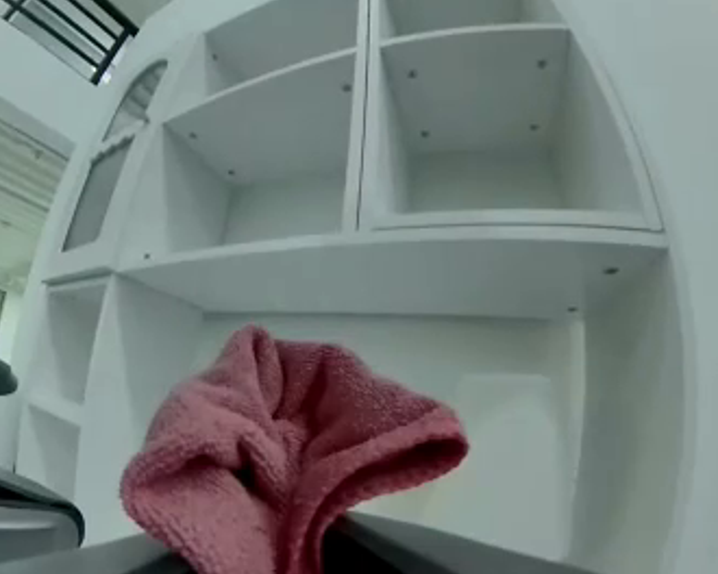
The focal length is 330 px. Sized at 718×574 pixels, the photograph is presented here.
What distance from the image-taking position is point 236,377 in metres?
0.096

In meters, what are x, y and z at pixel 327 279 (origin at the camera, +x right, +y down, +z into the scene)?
(-0.040, -0.010, 0.425)

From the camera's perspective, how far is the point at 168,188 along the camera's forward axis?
562 mm

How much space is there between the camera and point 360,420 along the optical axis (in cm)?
9.6

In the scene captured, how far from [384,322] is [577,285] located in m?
0.297

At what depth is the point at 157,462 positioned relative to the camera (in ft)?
0.190

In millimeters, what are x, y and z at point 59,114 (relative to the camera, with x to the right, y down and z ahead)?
(-1788, -1223, 1499)

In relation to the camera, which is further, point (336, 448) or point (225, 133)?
point (225, 133)

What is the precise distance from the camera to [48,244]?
123.1 cm

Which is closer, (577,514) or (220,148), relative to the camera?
(577,514)

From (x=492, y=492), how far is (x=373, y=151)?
14.15 inches

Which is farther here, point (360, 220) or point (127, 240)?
point (127, 240)

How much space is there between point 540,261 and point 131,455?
66.2 cm

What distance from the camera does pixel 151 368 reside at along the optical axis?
49.8 centimetres

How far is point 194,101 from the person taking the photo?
63.4 cm

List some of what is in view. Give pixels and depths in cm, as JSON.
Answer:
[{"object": "cloth", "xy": [281, 459], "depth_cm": 8.6}]

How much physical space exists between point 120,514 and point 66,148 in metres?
2.363

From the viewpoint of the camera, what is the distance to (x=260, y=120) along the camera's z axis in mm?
565
